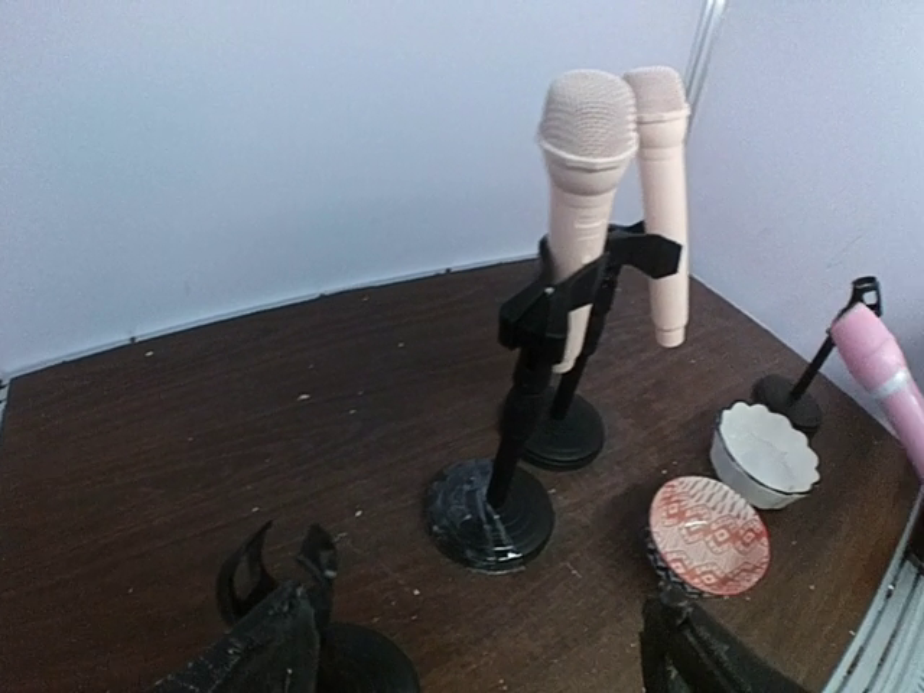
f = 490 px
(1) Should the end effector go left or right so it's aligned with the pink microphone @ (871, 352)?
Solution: I'd say right.
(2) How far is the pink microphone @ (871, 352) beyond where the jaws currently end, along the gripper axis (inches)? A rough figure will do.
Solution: Roughly 8 inches ahead of the tips.
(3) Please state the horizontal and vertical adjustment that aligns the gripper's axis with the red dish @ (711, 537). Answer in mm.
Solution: It's 214 millimetres right and 224 millimetres down.
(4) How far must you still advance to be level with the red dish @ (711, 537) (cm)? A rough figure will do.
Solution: About 23 centimetres along the axis.
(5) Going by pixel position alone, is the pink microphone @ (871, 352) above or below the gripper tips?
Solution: The pink microphone @ (871, 352) appears above the gripper tips in the image.
